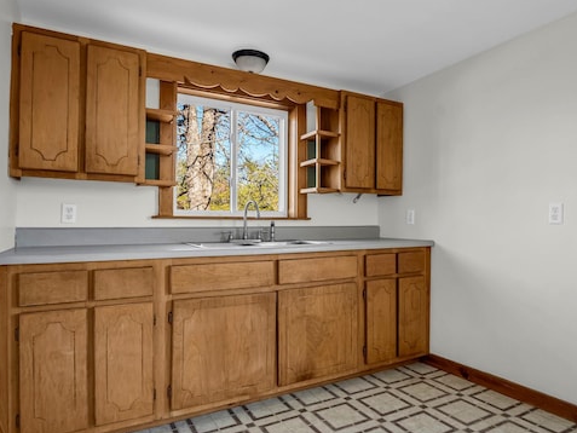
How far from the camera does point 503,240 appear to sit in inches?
104

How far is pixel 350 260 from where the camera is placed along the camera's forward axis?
2831 millimetres

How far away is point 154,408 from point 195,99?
2050 millimetres

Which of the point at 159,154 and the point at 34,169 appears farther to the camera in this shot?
the point at 159,154

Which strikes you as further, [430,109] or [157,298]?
[430,109]

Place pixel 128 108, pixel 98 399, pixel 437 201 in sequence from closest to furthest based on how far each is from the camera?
pixel 98 399 < pixel 128 108 < pixel 437 201

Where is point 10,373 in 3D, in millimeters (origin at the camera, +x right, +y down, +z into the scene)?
(-1232, 699, 1939)

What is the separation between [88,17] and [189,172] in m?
1.10

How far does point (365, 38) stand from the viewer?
8.77ft

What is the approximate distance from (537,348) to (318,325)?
133 centimetres

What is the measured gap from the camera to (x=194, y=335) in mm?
2315

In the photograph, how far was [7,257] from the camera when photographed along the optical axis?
6.27 ft

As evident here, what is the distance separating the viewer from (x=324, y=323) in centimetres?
273

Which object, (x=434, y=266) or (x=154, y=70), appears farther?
(x=434, y=266)

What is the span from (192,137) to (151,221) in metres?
0.71

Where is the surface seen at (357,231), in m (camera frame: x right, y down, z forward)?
(0.61, 0.14, 3.66)

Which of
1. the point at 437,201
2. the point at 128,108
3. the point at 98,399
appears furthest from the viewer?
the point at 437,201

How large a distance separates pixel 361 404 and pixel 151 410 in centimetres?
119

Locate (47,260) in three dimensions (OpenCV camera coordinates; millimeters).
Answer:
(-1087, 202, 1979)

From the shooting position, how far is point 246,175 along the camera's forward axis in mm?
3305

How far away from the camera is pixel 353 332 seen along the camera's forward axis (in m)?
2.83

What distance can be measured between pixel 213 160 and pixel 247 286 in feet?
3.77

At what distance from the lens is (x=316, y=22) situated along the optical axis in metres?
2.49
